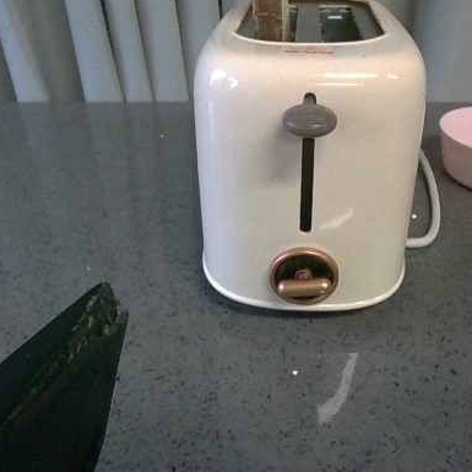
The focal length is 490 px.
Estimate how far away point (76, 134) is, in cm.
55.3
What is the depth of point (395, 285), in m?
0.29
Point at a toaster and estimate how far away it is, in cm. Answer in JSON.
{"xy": [309, 119], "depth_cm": 20.4}
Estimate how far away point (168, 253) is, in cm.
35.9
